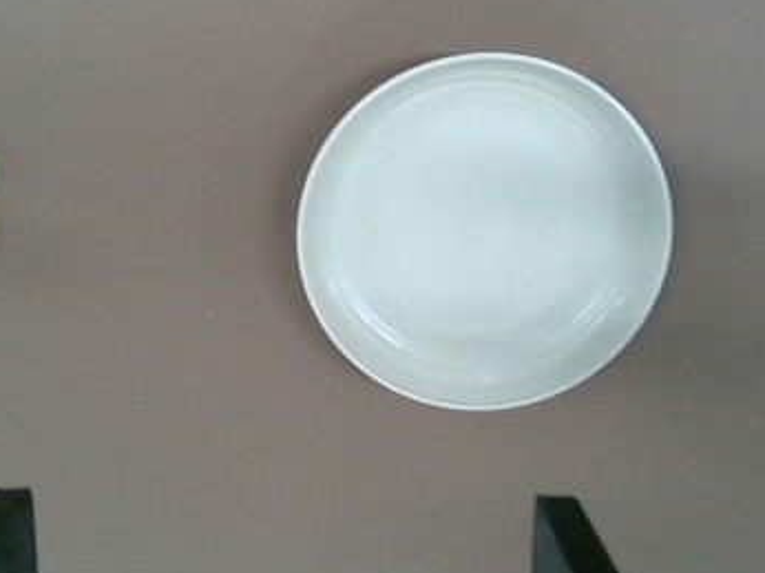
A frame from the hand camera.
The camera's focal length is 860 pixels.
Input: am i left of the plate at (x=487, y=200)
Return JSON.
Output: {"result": true}
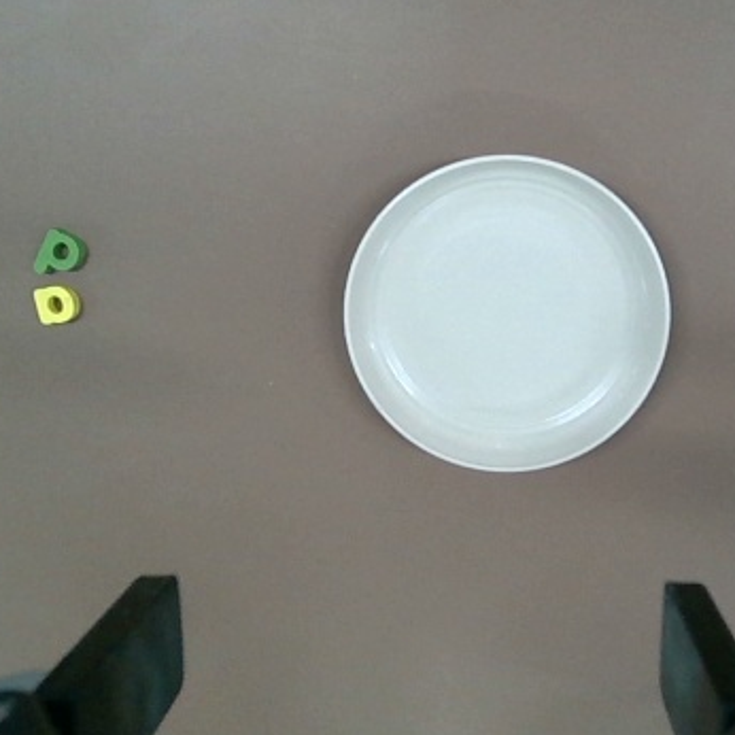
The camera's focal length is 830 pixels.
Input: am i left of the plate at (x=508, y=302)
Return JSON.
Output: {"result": true}
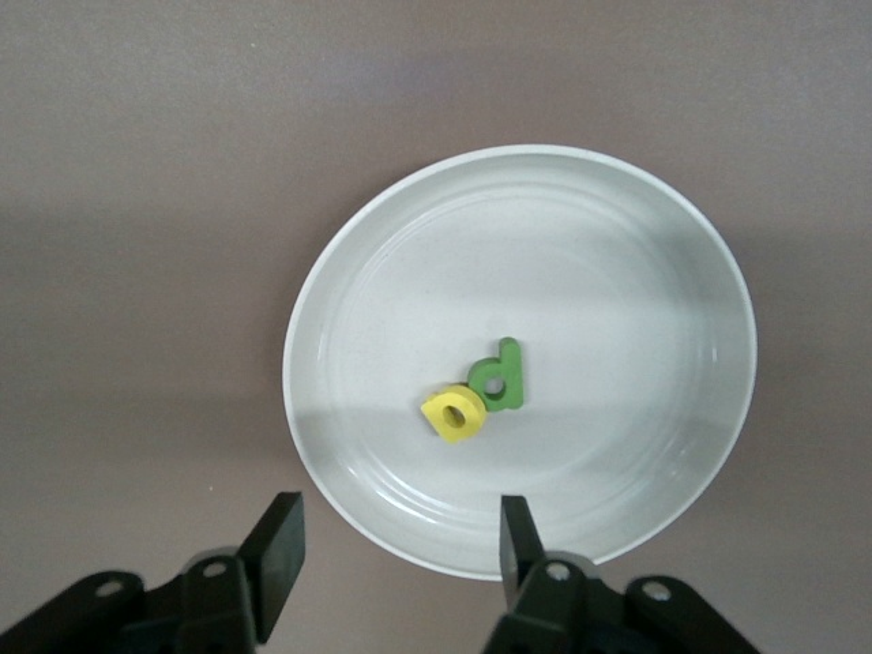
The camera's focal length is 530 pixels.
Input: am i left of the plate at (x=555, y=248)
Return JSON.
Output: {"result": true}
